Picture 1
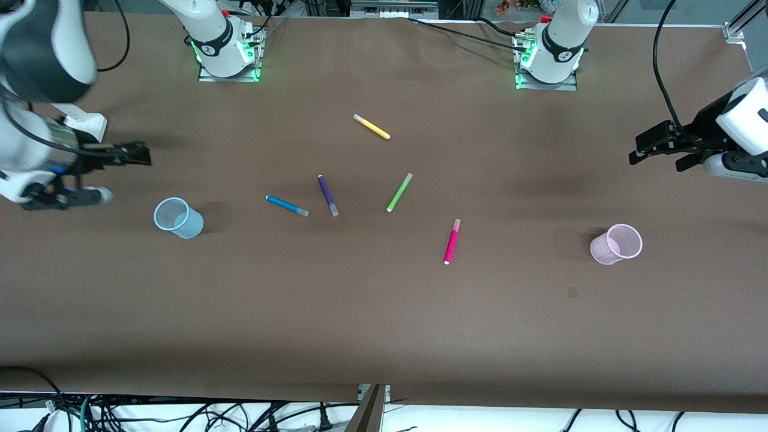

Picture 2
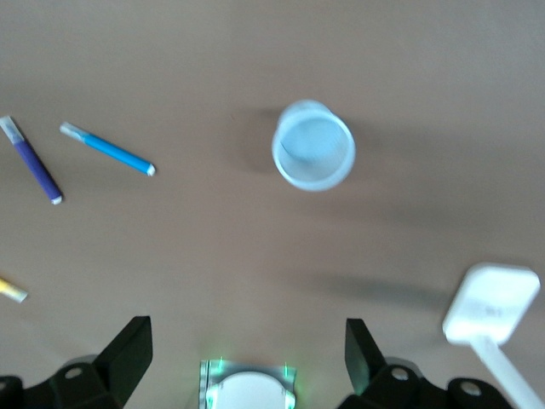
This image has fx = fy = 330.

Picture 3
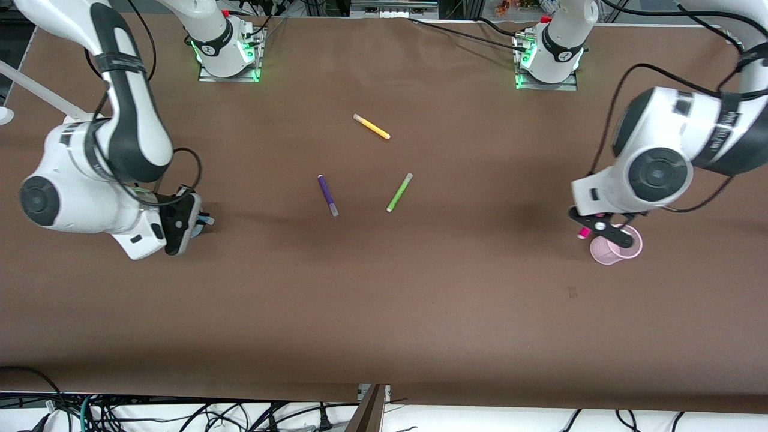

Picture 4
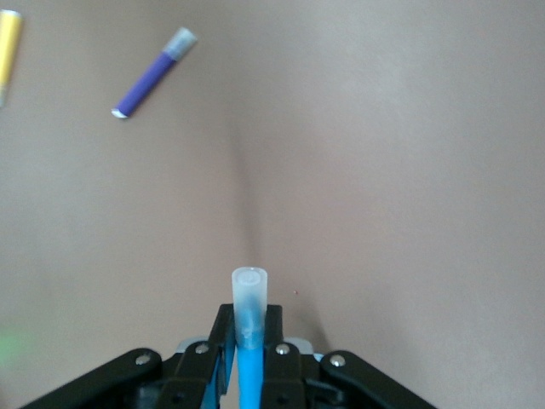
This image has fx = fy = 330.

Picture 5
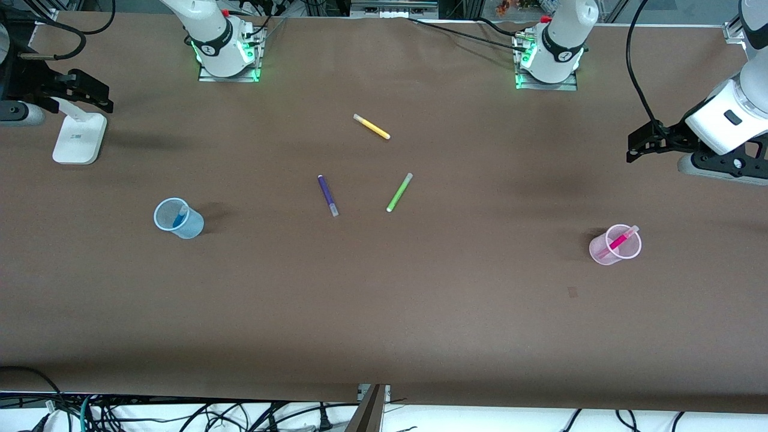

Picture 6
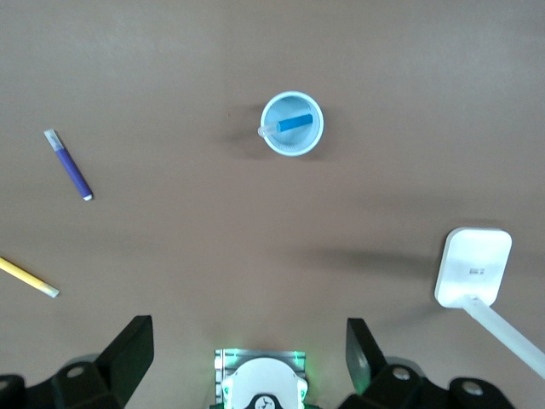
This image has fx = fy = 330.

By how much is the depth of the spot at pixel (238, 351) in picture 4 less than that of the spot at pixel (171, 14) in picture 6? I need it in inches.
14.4 inches
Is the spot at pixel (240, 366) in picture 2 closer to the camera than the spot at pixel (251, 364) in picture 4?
no
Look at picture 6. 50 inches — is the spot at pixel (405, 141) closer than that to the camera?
yes
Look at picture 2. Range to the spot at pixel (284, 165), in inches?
15.7 inches
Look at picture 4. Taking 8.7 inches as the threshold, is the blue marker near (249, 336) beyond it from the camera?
no
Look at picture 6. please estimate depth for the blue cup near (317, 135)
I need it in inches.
18.9 inches
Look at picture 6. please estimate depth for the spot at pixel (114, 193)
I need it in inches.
23.7 inches
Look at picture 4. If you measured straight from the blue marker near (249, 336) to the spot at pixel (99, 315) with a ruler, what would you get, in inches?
14.2 inches
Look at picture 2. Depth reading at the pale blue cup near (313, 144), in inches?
18.1 inches
